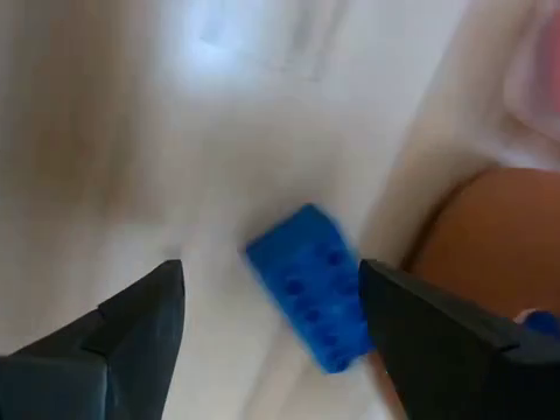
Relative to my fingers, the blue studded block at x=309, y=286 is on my right.
